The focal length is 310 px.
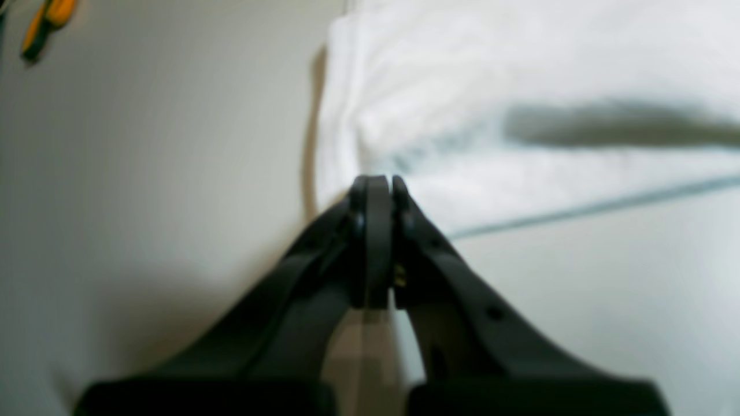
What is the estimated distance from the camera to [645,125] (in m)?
0.104

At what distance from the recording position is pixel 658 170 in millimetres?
98

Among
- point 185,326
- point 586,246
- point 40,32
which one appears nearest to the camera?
point 586,246

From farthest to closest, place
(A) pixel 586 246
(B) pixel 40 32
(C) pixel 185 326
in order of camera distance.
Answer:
(B) pixel 40 32 → (C) pixel 185 326 → (A) pixel 586 246

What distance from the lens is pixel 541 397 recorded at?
3.8 centimetres

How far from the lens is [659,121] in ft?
0.336

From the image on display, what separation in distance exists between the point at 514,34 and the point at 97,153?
245 mm

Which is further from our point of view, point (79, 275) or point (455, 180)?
point (79, 275)

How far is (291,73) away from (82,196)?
15.3 cm

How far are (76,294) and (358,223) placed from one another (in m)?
0.183

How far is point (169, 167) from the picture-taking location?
172mm

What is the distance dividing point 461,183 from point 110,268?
0.614ft

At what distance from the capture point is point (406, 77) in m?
0.141

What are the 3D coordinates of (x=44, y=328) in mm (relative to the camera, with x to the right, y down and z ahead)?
(-188, 66, 174)

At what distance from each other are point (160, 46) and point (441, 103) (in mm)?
193

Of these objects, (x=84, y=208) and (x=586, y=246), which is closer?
(x=586, y=246)

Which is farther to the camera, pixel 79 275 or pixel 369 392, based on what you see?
pixel 79 275

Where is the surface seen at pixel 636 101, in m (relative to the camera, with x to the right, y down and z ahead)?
(0.087, -0.037, 0.104)

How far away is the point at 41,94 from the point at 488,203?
33.6cm

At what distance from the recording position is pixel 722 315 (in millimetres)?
85

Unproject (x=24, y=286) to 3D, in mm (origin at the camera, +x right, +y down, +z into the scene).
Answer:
(-216, 46, 188)

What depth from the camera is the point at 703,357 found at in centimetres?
8.4

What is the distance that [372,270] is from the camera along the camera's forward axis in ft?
0.322
